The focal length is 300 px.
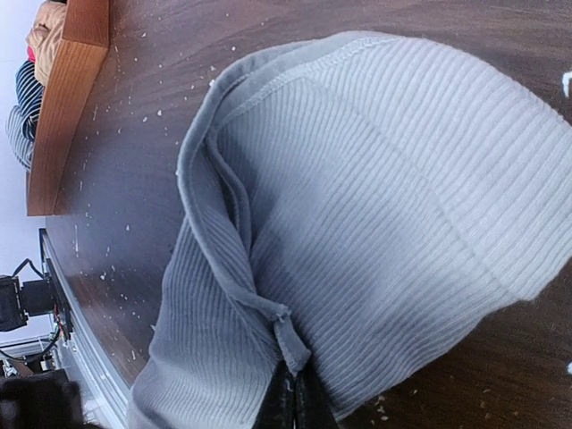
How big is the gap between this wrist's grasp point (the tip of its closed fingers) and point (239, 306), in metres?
0.031

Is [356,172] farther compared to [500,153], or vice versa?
[356,172]

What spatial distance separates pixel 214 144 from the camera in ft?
0.332

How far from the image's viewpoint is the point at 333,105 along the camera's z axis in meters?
0.080

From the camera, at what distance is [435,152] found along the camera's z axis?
0.064 meters

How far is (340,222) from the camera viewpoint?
0.081 meters

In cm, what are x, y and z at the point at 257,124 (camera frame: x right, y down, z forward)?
(-1.0, -2.8, 9.5)

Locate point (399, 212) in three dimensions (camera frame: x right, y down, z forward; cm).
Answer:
(2.7, 0.0, 7.1)

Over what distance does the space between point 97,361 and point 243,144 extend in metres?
0.346

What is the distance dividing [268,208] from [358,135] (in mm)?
37

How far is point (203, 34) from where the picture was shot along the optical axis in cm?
12.4

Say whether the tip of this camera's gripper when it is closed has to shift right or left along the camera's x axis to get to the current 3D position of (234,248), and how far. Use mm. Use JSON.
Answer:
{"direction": "left", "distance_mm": 19}

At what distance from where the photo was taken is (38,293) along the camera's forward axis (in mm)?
372

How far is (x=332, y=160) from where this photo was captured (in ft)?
0.267

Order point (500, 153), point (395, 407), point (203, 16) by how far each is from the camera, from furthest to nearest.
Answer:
point (203, 16), point (395, 407), point (500, 153)

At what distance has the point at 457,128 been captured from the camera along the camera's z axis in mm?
60

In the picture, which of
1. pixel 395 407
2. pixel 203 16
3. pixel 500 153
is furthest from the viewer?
pixel 203 16

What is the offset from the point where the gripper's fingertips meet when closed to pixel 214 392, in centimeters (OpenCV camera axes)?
(-3.1, 1.5, 0.9)

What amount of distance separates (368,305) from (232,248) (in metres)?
0.045

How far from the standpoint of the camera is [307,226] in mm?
87

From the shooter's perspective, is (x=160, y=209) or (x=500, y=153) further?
(x=160, y=209)

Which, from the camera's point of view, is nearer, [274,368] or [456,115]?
[456,115]

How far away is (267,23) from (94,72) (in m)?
0.232

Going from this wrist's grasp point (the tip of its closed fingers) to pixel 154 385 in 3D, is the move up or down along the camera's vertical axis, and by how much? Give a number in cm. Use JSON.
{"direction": "down", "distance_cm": 2.9}

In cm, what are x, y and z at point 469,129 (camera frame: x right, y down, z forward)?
(4.0, -1.9, 5.9)

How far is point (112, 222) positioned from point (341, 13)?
201mm

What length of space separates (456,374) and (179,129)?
5.76 inches
